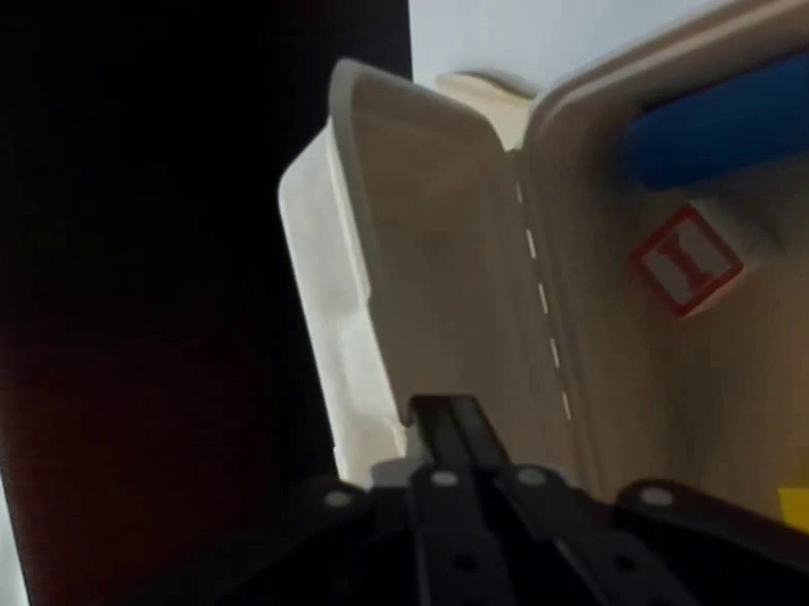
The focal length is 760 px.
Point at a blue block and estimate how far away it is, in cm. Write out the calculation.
Location: (768, 115)
Edge pixels: (723, 81), (754, 164)
Span in pixels = sqrt((754 - 723)**2 + (164 - 81)**2) = 89 px
Real span ~ 3.0 cm
Depth = focal length * real span / span in pixels = 760 * 3.0 / 89 = 25.6 cm
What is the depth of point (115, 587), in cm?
91.5
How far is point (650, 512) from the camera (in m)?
0.116
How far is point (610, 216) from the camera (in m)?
0.294
